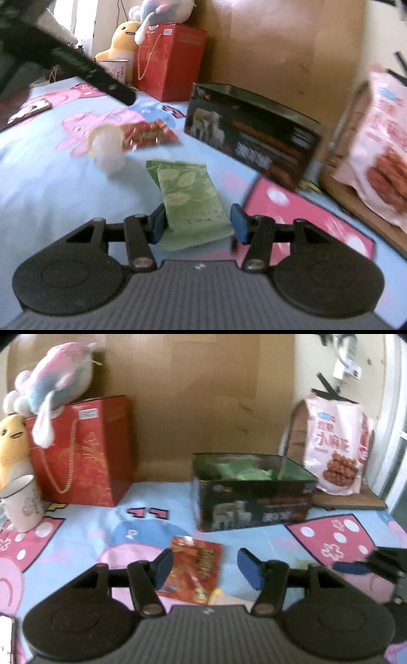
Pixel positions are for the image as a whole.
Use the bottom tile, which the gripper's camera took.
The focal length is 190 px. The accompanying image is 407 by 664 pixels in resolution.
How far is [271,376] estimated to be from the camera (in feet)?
1.027

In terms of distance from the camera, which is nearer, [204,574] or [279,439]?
[204,574]

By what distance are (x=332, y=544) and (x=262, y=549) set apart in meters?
0.133

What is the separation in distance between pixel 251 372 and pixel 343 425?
250 millimetres

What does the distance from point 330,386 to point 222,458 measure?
1.218 ft

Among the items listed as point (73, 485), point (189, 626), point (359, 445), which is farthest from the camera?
point (359, 445)

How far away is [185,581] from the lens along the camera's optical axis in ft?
0.658

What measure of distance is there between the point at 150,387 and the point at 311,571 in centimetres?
40.1

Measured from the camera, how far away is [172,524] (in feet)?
0.954

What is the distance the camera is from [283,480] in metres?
0.259

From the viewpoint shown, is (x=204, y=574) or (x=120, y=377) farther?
(x=120, y=377)

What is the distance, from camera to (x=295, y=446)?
426mm

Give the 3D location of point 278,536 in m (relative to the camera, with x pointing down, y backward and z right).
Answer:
(0.044, -0.281, 0.109)

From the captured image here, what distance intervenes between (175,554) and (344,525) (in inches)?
12.85

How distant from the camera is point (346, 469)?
1.188ft

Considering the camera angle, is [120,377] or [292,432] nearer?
[120,377]

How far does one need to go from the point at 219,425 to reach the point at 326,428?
9.62 inches

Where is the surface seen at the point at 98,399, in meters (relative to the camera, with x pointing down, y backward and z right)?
(-0.167, -0.216, -0.169)

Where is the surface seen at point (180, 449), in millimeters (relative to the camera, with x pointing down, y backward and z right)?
(-132, -408, -63)

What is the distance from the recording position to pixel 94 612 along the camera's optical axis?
0.166ft

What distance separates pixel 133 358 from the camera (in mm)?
270

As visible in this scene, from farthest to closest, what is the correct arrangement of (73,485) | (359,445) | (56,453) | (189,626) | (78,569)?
(359,445), (73,485), (56,453), (78,569), (189,626)

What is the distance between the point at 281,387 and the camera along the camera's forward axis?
32.8cm
